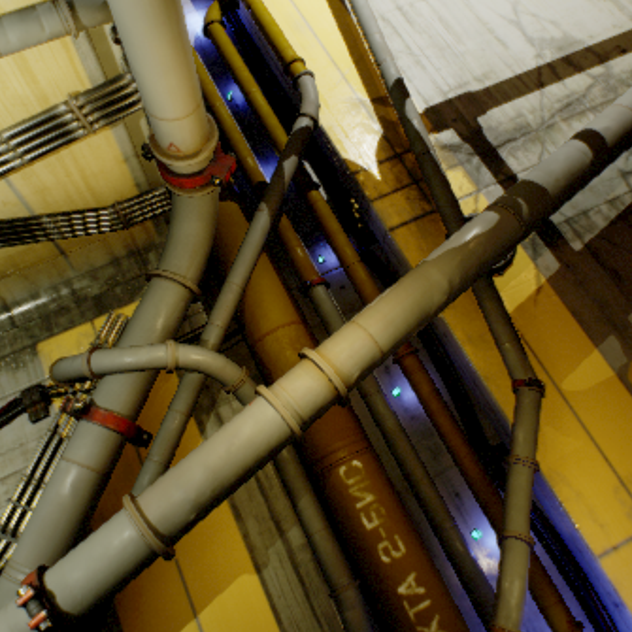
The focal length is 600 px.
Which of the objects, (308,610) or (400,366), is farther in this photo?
(400,366)

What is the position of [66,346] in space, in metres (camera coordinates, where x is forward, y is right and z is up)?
(6.75, -2.82, -0.32)

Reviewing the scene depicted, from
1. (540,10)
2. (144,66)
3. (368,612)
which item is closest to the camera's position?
(144,66)

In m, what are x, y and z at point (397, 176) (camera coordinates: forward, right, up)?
(7.68, 1.03, 1.81)

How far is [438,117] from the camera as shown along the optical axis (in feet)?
26.4

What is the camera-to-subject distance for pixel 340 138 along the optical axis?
7.90 m

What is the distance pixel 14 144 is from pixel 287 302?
10.4 ft

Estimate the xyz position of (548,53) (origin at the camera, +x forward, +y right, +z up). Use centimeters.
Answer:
(852, 330, 376)

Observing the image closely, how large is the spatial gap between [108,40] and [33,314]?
3461mm

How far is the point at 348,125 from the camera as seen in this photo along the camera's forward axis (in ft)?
26.2

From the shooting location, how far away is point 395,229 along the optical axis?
7386 mm

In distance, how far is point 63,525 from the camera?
538cm

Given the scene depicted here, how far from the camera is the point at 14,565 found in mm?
5244

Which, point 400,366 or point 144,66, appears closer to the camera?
point 144,66

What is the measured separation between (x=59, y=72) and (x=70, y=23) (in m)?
0.74

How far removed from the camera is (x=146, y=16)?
13.0 feet

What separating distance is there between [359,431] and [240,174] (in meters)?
3.95

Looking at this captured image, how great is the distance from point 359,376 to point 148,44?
326 cm

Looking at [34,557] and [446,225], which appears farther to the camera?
[446,225]

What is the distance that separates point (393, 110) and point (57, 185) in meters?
4.54

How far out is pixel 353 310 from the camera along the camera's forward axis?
24.5ft

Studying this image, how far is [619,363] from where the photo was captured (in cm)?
678

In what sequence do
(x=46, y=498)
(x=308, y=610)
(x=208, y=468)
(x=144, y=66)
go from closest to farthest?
(x=144, y=66) < (x=208, y=468) < (x=46, y=498) < (x=308, y=610)
